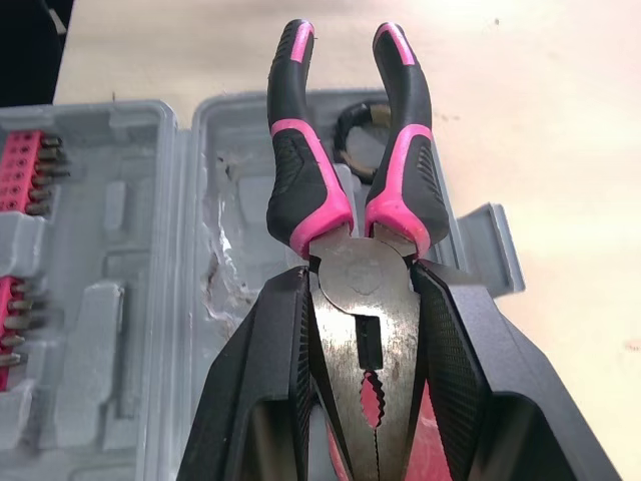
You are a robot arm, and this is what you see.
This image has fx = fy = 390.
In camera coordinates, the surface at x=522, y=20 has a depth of 11.0 inches.
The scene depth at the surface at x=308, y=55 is 4.9 inches.
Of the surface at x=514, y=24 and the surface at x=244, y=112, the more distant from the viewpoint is the surface at x=514, y=24.
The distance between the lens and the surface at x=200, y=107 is 7.9 inches.
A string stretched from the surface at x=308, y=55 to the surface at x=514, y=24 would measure 8.9 inches.
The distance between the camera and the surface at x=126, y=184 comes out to 7.9 inches.
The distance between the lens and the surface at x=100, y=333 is 6.5 inches.
